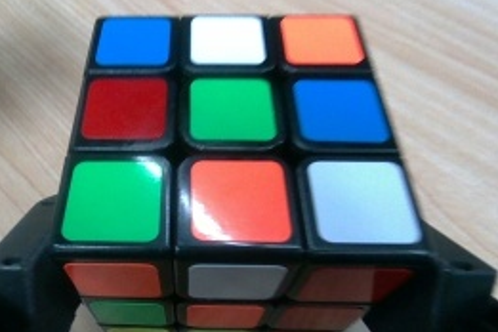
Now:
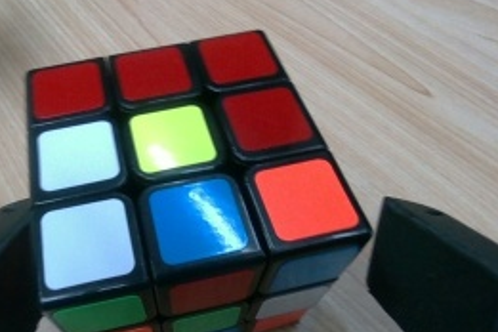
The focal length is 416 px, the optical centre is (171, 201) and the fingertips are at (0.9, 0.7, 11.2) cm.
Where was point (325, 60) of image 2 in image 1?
[397, 52]
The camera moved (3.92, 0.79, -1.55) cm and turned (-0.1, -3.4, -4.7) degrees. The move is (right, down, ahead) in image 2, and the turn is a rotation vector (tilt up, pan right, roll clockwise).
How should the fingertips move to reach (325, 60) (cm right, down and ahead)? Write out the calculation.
In image 1: (397, 52)
Lens distortion: small
With the camera's turn undone = (397, 52) rotated by (0.1, 3.4, 4.7) degrees = (442, 67)
Shift in x = 442 − 325 = 117 px
Pixels from centre = 442 − 171 = 271 px
Depth = (focal length × move right − pixels from centre × move ahead) ÷ shift = (416 × 3.92 − 271 × (-1.55)) ÷ 117 = (1630.72 − (-420.05)) ÷ 117 = 2050.77 ÷ 117 = 17.5 cm
Right of the camera = (x − centre x) × depth ÷ focal length = (325 − 171) × 17.5 ÷ 416 = 6.5 cm
Down from the camera = (y − centre y) × depth ÷ focal length = (60 − 201) × 17.5 ÷ 416 = -5.9 cm
From the fingertips = (right, down, depth) − fingertips = (6.5, -5.9, 17.5) − (0.9, 0.7, 11.2) = (5.6, -6.6, 6.3) cm
If I closed now, would that point be between the fingertips? no
